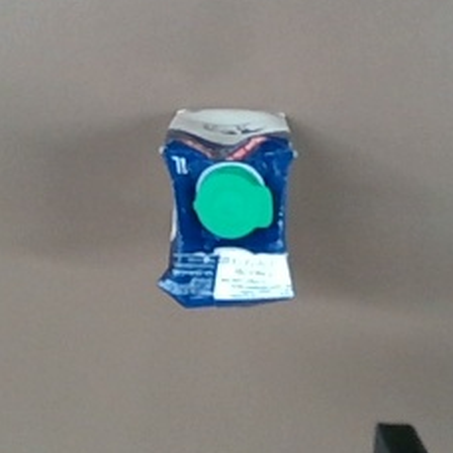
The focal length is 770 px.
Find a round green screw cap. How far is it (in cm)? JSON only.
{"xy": [234, 200], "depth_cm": 34.2}
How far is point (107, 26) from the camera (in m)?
0.530
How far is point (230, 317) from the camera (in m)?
0.555
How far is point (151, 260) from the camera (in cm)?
55.3
